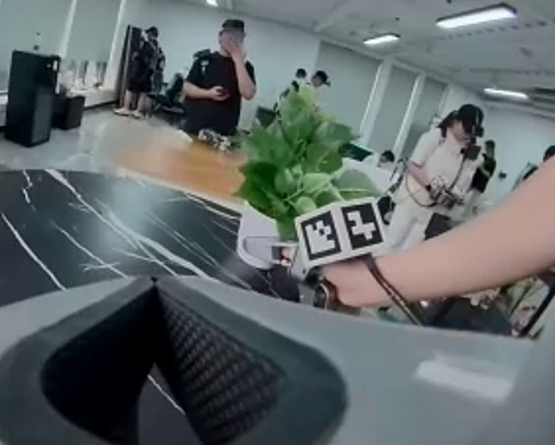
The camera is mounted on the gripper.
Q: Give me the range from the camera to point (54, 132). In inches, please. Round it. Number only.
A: 117
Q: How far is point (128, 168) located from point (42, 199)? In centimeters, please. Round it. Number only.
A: 99
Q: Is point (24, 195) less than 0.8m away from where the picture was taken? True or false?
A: True.
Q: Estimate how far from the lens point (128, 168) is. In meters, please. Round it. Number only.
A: 1.33
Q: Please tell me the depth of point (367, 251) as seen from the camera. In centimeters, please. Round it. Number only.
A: 36
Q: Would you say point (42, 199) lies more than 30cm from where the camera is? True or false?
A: True.
